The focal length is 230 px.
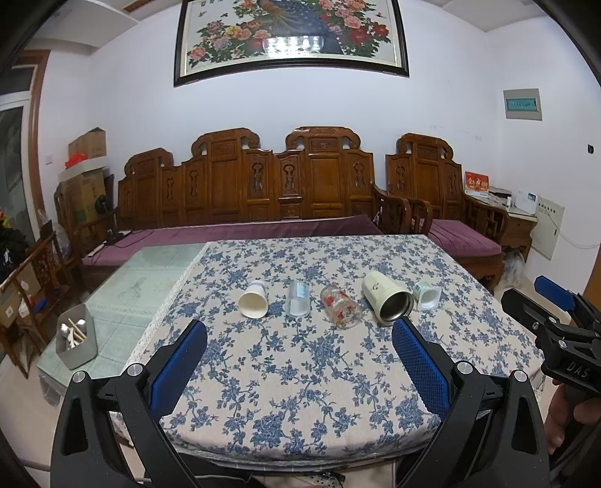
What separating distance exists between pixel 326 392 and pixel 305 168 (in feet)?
4.721

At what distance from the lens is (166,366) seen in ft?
0.235

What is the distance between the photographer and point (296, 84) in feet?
4.306

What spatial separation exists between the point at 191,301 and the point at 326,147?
1.344 m

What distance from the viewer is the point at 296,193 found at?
1.555 m

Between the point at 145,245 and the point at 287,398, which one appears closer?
the point at 287,398

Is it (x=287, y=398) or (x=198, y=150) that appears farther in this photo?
(x=198, y=150)

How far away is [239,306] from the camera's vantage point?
0.518 metres

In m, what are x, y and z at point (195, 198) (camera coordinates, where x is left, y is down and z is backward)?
(0.781, -0.421, -1.557)

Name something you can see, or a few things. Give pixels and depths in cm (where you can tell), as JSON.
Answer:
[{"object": "grey utensil holder", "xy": [76, 342]}, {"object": "clear plastic cup", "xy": [298, 303]}, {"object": "small pale-green cup", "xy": [425, 295], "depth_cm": 51.0}, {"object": "table", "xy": [233, 379], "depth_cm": 36.8}, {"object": "white paper cup", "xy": [254, 302], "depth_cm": 51.8}]

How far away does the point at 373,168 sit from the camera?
4.960ft

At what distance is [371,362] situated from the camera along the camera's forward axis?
1.305 feet

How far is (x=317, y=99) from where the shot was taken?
136.2 cm

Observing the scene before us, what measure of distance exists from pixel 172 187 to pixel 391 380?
1.818 meters

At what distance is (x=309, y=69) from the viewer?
1261 millimetres

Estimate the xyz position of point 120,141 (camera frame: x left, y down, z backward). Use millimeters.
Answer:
(1608, -1012, -1401)

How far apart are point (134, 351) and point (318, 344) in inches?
16.73

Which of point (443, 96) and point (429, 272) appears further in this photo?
point (443, 96)
